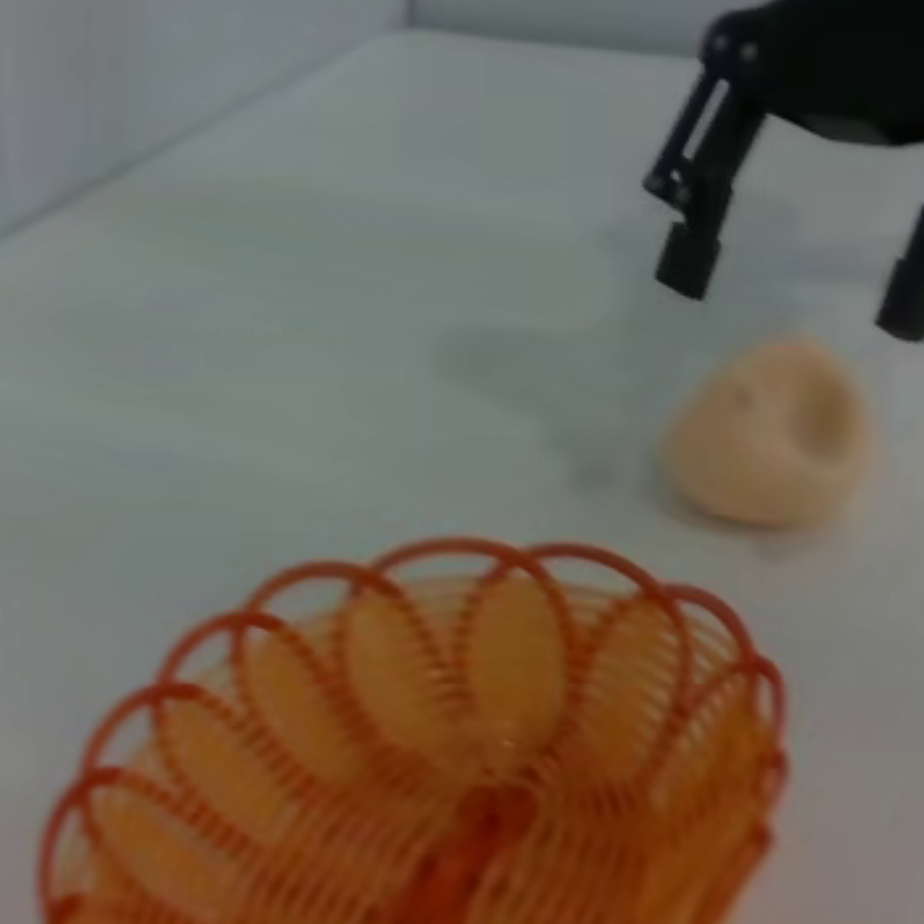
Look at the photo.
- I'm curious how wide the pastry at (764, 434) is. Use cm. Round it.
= 6
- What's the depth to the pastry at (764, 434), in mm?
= 473
